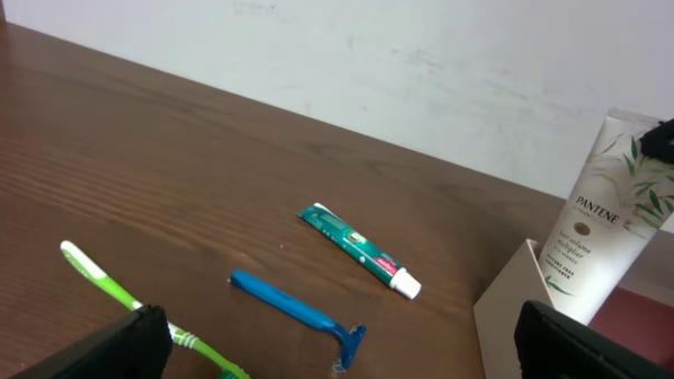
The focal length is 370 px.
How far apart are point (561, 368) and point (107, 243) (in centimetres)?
31.9

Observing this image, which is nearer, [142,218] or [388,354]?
[388,354]

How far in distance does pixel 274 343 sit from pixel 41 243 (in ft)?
0.64

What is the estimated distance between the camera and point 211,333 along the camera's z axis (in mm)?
258

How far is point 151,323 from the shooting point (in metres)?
0.09

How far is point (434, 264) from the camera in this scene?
39.6cm

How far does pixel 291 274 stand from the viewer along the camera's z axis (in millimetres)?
324

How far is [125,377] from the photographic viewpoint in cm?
7.9

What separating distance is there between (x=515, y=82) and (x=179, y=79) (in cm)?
52.6

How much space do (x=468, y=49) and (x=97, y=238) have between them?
0.52 m

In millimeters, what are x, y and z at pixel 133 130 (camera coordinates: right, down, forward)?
(-244, -71, 436)

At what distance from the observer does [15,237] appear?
0.894ft

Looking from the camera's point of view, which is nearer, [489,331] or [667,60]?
[489,331]

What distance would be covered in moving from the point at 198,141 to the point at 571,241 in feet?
1.33

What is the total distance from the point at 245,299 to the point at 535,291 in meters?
0.22

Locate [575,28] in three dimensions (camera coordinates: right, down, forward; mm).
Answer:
(332, -224, 508)

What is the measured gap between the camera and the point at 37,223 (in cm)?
28.9

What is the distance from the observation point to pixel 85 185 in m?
0.34

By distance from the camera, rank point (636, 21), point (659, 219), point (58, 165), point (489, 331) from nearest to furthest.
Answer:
point (659, 219) < point (489, 331) < point (58, 165) < point (636, 21)

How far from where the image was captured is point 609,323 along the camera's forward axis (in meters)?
0.34

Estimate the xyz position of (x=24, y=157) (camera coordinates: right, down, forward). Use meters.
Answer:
(-0.299, -0.031, 0.344)

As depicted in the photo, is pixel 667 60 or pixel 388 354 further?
pixel 667 60

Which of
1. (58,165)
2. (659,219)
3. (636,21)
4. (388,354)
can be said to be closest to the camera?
(659,219)
